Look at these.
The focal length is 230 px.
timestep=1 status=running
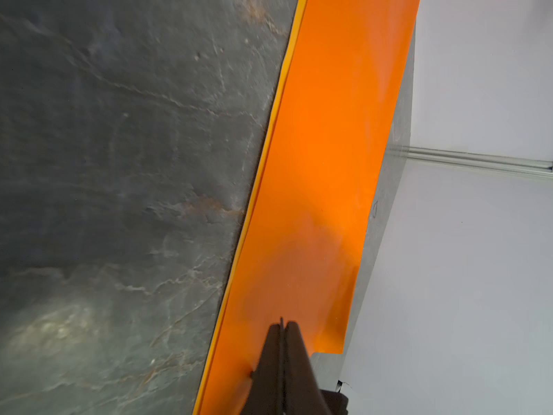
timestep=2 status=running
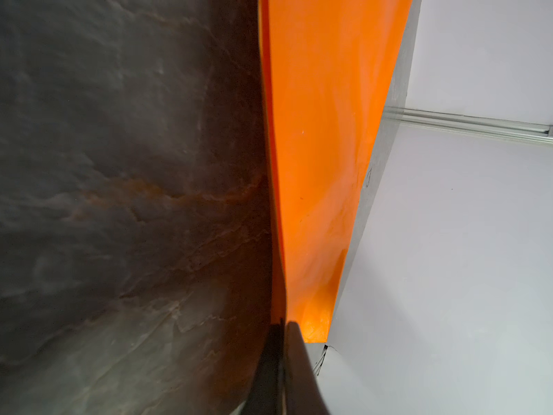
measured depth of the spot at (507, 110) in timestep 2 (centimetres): 59.5
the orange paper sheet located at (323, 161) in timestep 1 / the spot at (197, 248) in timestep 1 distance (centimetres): 14.1
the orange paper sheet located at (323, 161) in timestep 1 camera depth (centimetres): 21.9
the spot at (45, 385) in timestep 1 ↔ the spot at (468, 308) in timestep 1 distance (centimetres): 82.7
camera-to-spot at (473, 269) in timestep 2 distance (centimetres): 62.0
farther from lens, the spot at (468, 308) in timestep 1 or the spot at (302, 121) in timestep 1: spot at (468, 308) in timestep 1
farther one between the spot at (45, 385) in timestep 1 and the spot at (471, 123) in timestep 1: spot at (471, 123) in timestep 1
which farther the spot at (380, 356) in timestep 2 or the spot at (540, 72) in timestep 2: spot at (380, 356) in timestep 2
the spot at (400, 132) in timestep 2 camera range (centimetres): 73.3
